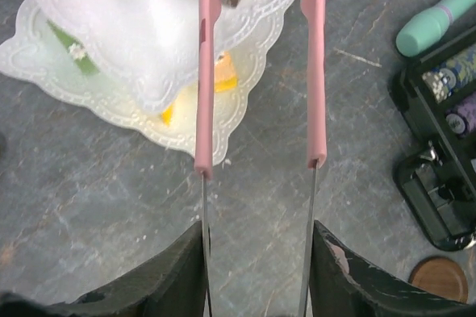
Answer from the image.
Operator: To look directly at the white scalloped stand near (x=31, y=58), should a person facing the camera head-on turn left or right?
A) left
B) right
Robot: B
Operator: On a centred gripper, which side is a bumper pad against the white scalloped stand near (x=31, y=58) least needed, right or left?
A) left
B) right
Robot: B
